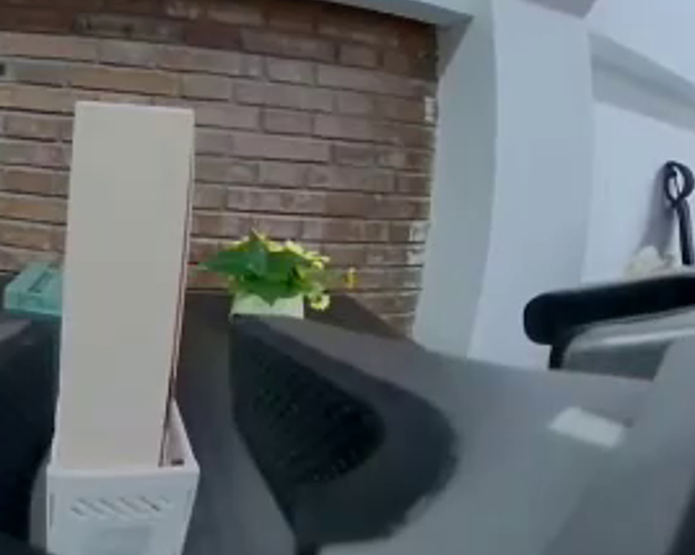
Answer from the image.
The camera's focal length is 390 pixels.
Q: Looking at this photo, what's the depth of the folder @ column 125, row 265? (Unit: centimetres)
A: Depth: 15.7 cm.
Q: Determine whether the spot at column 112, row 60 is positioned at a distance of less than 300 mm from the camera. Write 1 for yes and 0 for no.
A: 0
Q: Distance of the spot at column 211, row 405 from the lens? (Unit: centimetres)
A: 49.1 cm or so.
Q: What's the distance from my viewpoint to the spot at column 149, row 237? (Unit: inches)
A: The spot at column 149, row 237 sits about 6.2 in away.
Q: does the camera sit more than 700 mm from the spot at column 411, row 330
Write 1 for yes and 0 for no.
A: 1
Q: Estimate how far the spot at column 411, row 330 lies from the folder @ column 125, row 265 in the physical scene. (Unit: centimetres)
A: I get 105.8 cm.
